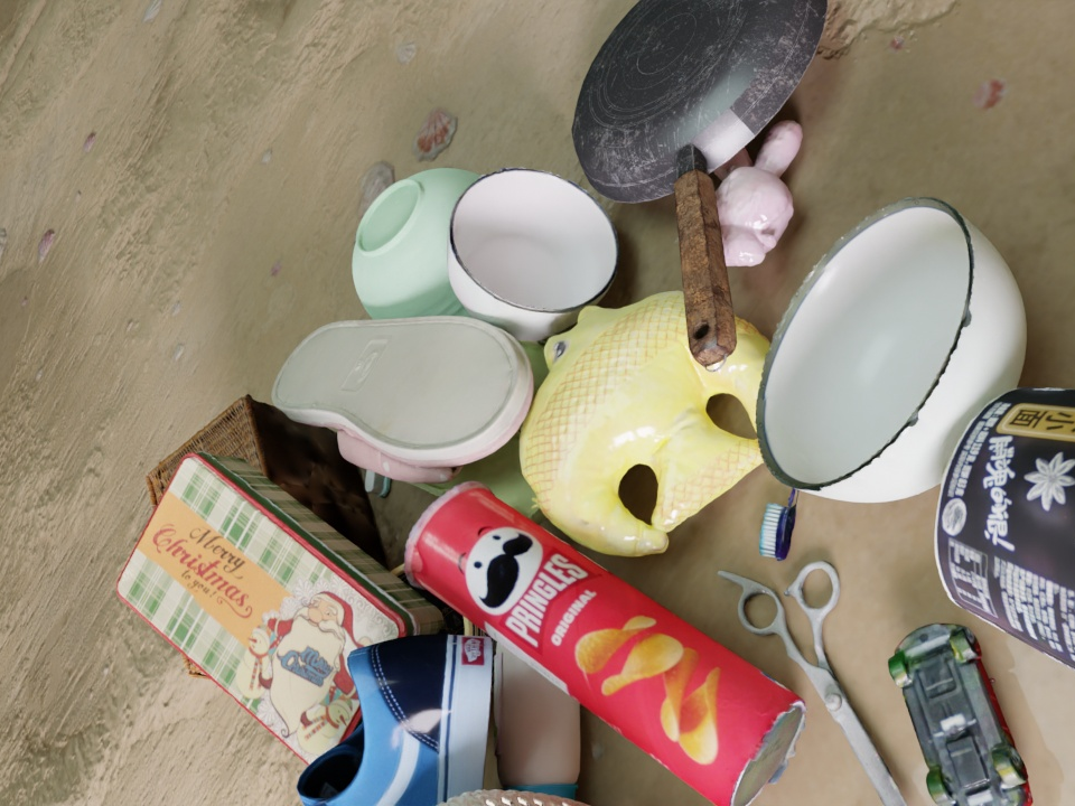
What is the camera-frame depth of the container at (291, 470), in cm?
77.6
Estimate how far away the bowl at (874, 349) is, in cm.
50.6
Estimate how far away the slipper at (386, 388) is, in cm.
70.6
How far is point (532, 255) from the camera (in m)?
0.66
